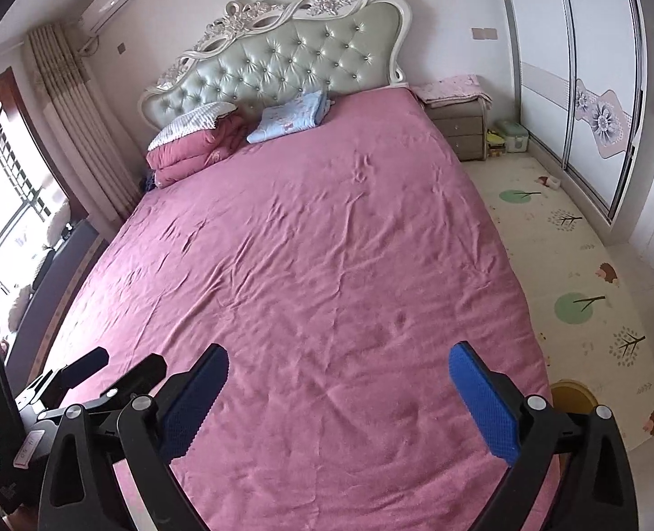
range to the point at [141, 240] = 1181mm
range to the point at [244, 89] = 1602mm
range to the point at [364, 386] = 433mm
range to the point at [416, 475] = 303mm
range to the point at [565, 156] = 1132mm
